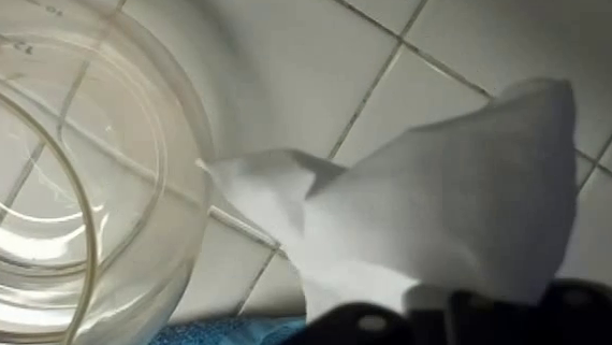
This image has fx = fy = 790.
Prompt: Find the depth of pixel [139, 31]. Give it in cm.
Response: 34.1cm

Prompt: Can you tell how far pixel [90, 142] is from the camera, in cm?
Response: 35.0cm

Prompt: What distance separates the tissue seen at [441, 210] from the camera, in cm?
Response: 15.2cm

Prompt: What is the Euclidean distance between the tissue seen at [441, 210] and pixel [203, 311], in cm?
Response: 23.8cm

